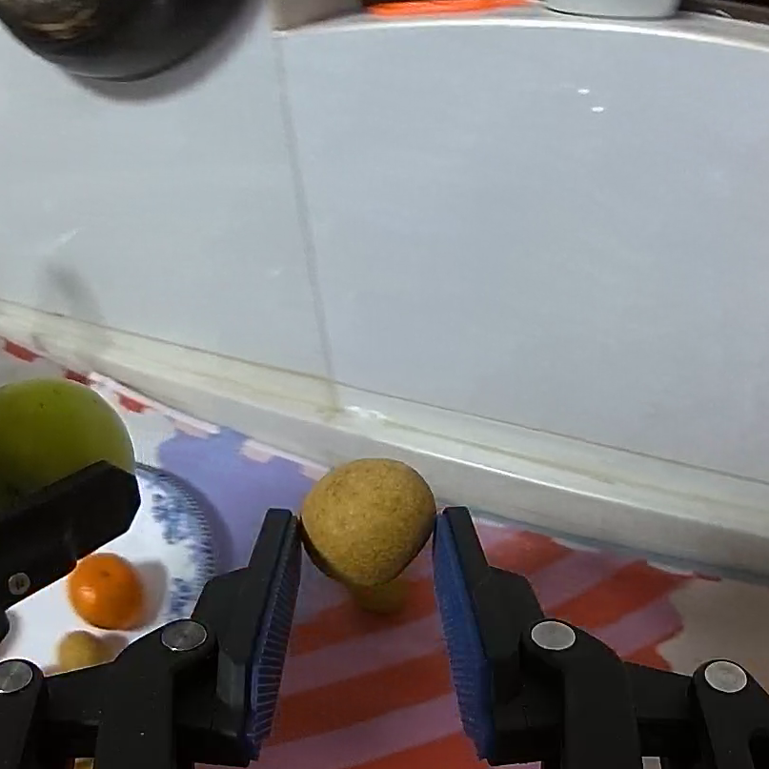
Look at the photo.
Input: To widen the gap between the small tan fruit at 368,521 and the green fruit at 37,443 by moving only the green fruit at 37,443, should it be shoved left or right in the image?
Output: left
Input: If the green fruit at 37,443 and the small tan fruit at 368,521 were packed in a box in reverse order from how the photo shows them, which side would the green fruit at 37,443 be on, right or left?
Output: right
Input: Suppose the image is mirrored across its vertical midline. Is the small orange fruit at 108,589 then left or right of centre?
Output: right
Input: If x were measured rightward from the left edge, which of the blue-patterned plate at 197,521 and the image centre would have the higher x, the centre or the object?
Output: the centre
